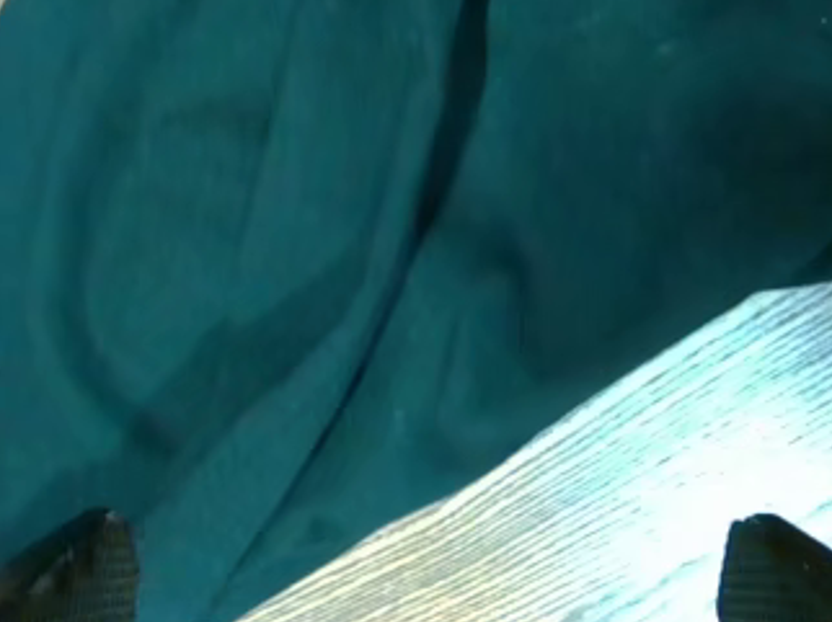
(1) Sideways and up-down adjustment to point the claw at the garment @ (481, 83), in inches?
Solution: Right: 0.5 inches and up: 0.7 inches
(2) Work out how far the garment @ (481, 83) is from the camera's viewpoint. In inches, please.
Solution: 8.7 inches
